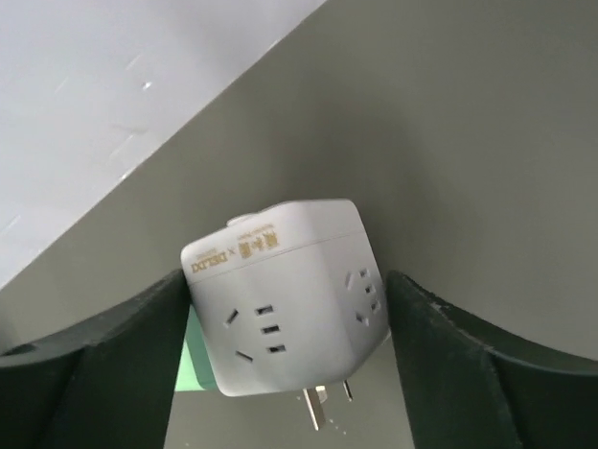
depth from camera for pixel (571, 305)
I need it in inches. 5.6 inches
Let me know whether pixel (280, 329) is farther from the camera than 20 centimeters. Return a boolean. false
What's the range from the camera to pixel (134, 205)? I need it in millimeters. 216 millimeters
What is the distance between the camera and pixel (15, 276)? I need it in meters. 0.253 meters
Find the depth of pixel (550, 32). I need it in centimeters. 14.3 centimeters
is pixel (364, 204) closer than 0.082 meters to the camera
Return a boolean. false
